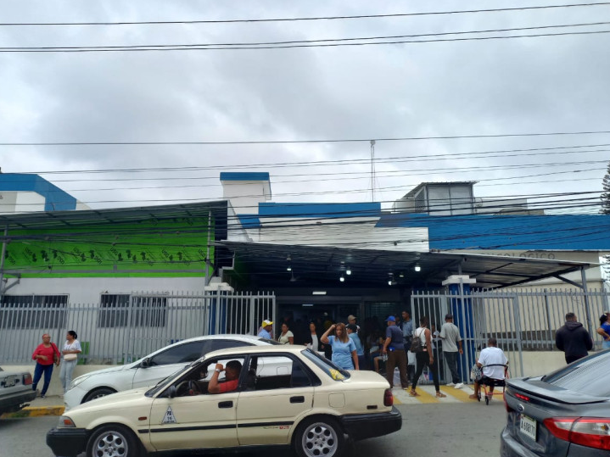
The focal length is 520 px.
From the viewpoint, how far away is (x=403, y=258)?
14.6 metres

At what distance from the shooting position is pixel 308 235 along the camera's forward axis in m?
22.7

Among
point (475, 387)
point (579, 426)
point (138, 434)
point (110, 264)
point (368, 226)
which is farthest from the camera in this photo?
point (368, 226)

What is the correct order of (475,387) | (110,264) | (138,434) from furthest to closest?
1. (110,264)
2. (475,387)
3. (138,434)

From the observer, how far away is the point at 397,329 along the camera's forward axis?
11185 mm

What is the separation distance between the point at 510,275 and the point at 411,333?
5.83 metres

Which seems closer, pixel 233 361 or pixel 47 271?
pixel 233 361

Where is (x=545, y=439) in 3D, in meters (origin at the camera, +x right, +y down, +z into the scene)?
(1.76, 1.54, 3.85)

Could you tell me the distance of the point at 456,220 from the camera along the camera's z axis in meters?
26.3

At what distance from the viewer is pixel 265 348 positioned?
654 cm

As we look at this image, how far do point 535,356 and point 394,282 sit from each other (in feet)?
26.8

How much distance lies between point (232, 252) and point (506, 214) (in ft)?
58.6

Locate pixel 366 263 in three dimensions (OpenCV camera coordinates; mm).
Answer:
(1862, 1064, 15950)

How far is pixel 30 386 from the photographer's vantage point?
10.2 m

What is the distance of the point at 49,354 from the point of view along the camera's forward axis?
11.6m

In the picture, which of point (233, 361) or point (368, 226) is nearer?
point (233, 361)

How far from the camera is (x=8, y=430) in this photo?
9.06 m

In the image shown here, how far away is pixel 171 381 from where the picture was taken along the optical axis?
6.31m

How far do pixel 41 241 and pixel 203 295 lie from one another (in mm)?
6185

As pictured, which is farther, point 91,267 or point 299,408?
point 91,267

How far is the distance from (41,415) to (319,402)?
7.28 metres

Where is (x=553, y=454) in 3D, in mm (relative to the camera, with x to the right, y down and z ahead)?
(1762, 1606, 3733)

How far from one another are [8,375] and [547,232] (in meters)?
22.9
